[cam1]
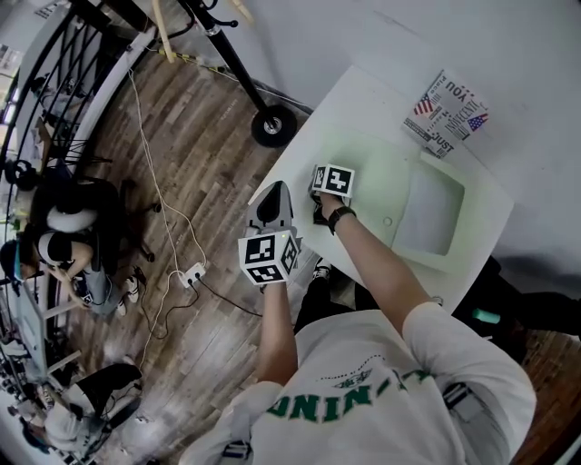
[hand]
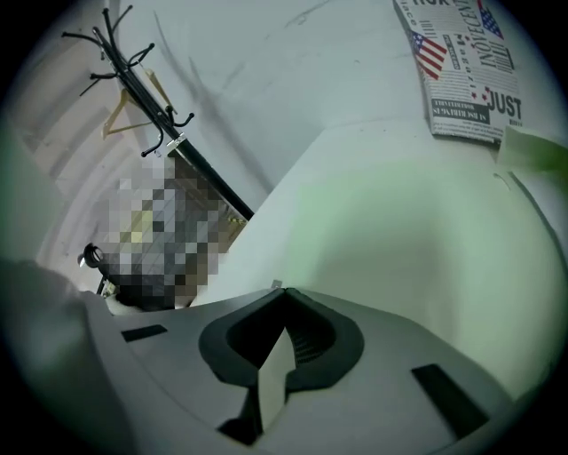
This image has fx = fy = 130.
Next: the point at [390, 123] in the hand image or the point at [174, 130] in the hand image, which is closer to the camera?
The point at [390, 123] in the hand image
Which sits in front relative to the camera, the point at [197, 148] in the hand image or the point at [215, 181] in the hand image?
The point at [215, 181] in the hand image
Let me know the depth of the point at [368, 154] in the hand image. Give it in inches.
7.0 in
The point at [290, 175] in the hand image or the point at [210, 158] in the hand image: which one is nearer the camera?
The point at [290, 175] in the hand image
